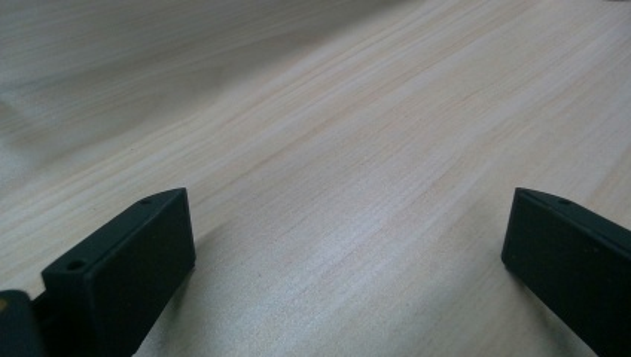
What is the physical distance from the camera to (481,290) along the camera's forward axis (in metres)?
0.121

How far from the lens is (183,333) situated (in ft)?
0.369

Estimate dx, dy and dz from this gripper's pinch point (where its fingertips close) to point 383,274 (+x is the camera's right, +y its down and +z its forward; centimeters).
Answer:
(1.7, 3.0, 1.1)

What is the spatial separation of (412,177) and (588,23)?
20.6 centimetres

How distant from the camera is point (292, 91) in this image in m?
0.190

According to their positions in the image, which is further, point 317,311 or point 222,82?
point 222,82

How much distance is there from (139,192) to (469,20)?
0.247 m

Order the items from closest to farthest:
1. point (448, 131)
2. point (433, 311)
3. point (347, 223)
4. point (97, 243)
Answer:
point (97, 243), point (433, 311), point (347, 223), point (448, 131)

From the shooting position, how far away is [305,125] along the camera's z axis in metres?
0.172

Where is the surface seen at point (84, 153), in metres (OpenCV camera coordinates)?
(-0.117, -0.013, 0.162)

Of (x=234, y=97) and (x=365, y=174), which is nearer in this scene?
(x=365, y=174)

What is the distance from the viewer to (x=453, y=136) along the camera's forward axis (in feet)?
0.549

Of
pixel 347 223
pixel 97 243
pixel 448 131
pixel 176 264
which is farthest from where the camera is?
pixel 448 131

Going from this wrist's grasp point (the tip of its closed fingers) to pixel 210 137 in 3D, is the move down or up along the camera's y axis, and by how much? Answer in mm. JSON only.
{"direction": "up", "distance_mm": 29}

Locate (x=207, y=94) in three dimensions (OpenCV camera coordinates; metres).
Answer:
(-0.063, -0.050, 0.189)

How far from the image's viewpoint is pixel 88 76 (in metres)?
0.204

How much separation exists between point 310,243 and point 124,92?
149 millimetres

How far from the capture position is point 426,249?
131 mm

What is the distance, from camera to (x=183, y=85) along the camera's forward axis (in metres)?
0.195

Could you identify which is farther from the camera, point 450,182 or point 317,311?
point 450,182

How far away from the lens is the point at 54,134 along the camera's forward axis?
0.171m

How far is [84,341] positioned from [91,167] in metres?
0.122

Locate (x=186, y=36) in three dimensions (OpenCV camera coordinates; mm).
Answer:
(-92, -102, 230)

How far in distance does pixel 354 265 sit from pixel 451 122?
0.098 m

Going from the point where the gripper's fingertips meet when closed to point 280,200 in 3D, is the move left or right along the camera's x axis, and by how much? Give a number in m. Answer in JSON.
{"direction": "left", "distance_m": 0.025}

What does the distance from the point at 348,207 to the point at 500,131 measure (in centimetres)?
9.5

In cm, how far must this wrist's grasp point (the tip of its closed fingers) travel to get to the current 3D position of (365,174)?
4.3
